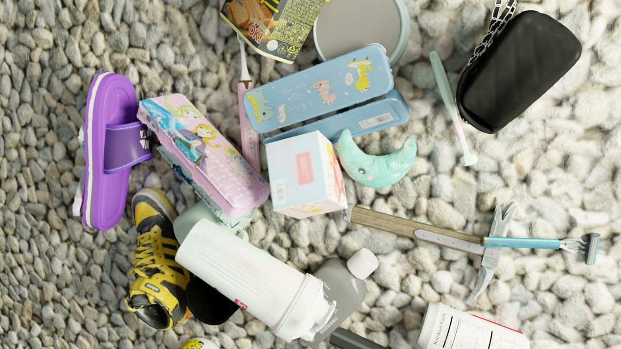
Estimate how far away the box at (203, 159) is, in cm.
66.4
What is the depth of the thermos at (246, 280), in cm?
62.4
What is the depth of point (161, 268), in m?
0.69
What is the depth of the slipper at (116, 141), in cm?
72.1
